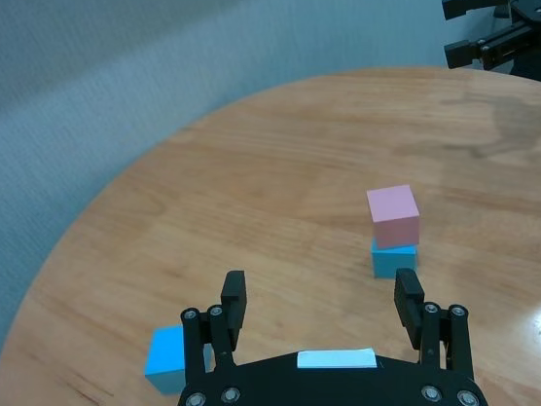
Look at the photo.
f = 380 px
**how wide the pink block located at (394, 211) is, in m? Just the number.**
0.030

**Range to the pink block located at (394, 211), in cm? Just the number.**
25.0

